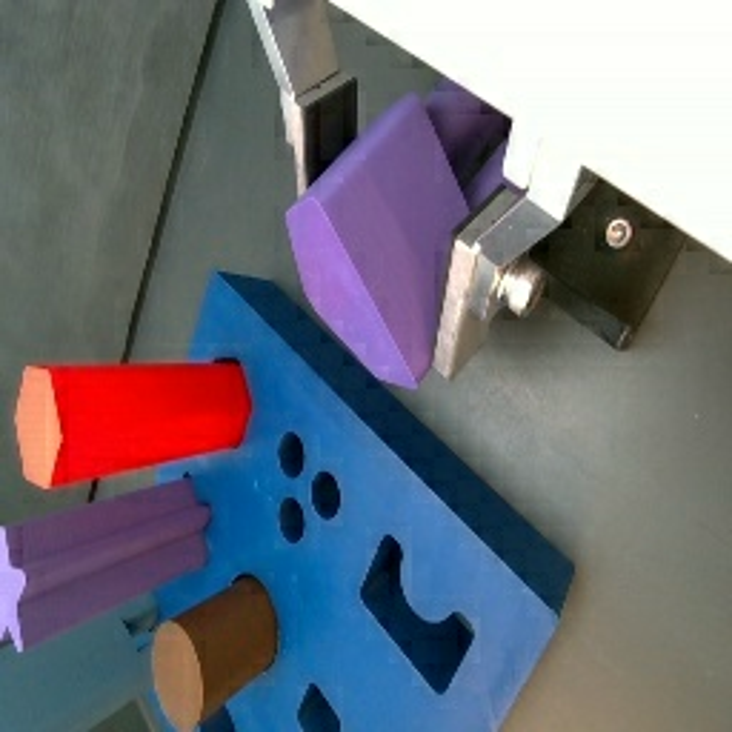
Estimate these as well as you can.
Ranking point <101, 587> and point <138, 35> by depth, the farther comes out as point <138, 35>.
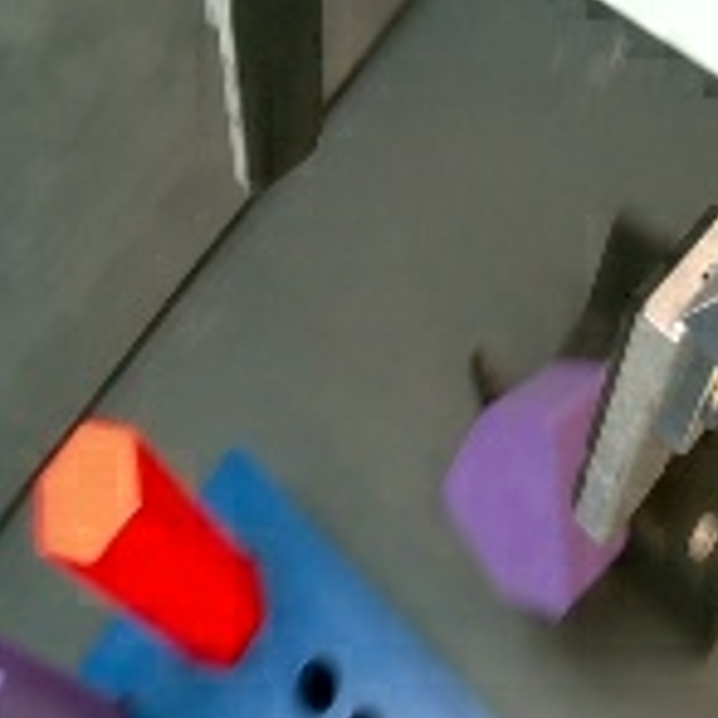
Ranking point <671, 207> and point <90, 554> by depth, the farther comes out as point <671, 207>.
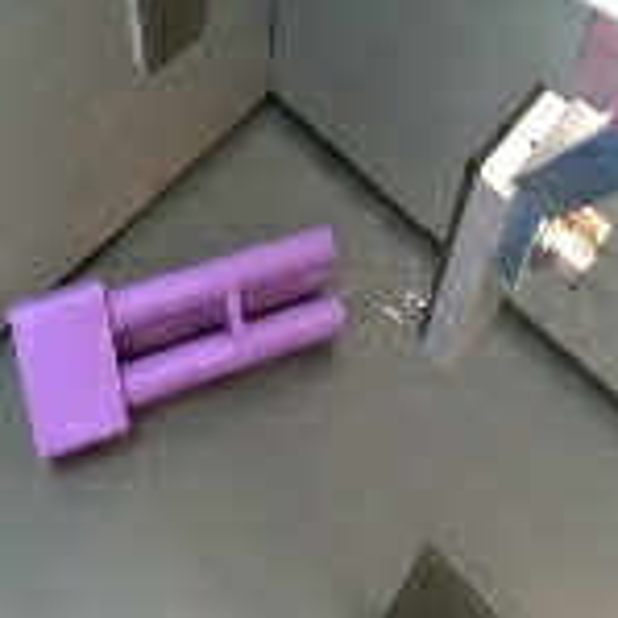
Ranking point <416, 591> and point <143, 470> by depth, the farther comes out as point <143, 470>.
